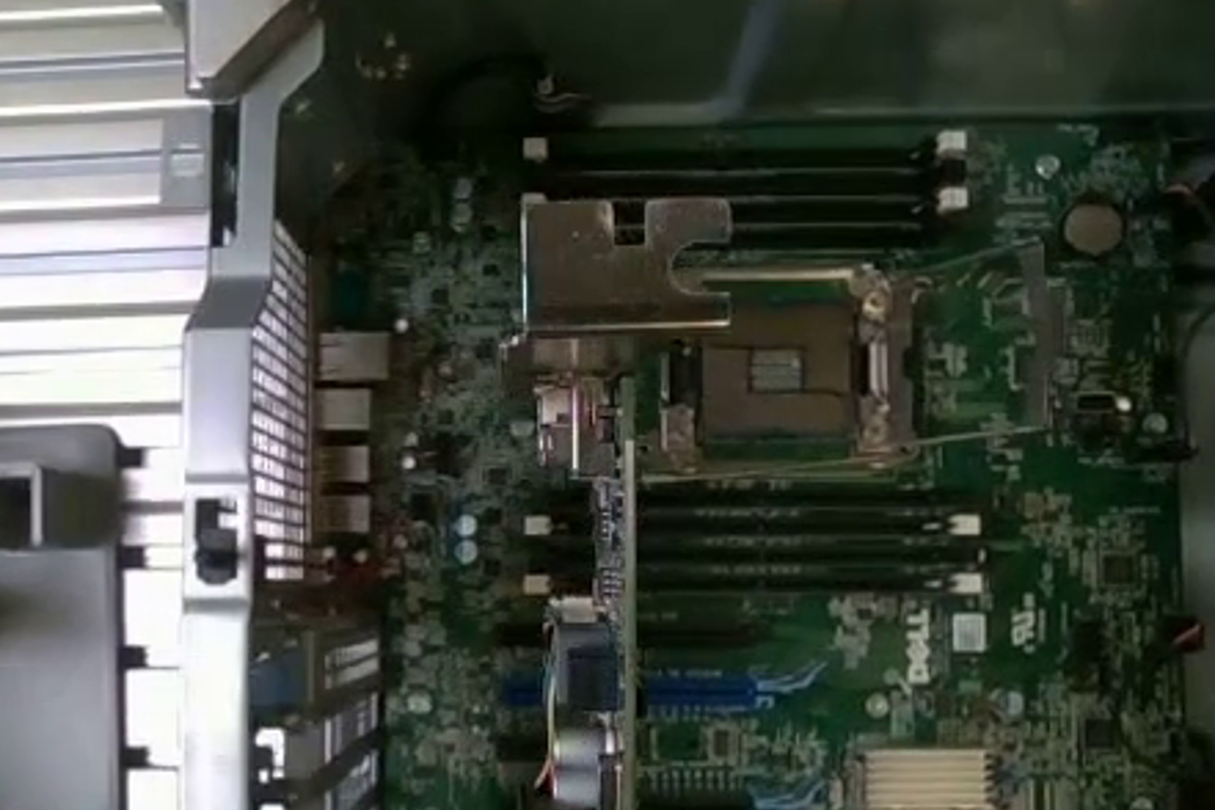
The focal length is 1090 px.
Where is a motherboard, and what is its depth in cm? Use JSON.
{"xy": [913, 629], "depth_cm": 38.8}
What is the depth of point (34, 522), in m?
0.387
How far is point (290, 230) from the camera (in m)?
0.315
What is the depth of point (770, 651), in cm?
39.1
